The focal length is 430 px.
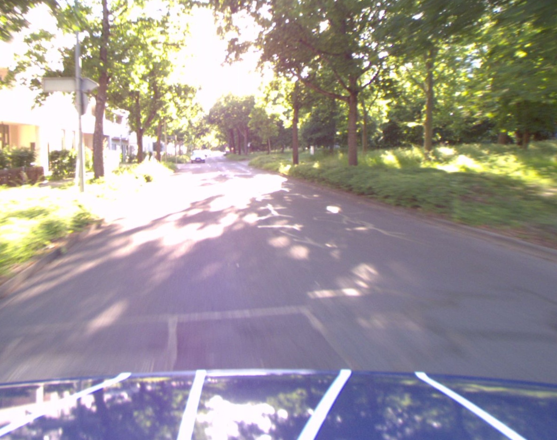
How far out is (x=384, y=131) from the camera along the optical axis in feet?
144

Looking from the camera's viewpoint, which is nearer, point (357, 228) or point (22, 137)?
point (357, 228)

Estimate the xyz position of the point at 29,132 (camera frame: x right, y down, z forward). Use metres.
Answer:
(-20.06, -6.78, 30.94)

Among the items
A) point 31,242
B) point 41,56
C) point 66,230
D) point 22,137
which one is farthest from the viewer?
point 22,137

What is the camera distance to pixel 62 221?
785 centimetres

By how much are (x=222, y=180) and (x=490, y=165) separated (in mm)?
12134

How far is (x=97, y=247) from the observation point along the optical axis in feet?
24.7

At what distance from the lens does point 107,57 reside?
15807mm

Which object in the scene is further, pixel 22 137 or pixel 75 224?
pixel 22 137

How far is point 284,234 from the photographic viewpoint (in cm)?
854

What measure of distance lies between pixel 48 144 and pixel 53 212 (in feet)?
84.1

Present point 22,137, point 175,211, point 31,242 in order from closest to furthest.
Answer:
1. point 31,242
2. point 175,211
3. point 22,137

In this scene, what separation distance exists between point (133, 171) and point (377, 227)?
1624cm

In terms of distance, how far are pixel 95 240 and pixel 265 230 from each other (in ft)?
11.2

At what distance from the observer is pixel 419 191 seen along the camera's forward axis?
10561 mm

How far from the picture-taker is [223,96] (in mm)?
62064

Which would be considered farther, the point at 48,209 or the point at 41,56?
the point at 41,56

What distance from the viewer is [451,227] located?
29.7 feet

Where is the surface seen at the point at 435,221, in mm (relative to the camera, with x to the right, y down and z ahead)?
(3137, -42, 9747)

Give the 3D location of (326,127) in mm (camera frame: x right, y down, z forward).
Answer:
(4273, -8745, 40853)

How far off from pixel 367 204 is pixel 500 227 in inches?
183

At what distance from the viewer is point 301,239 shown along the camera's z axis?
26.7ft

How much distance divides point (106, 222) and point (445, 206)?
7468 mm
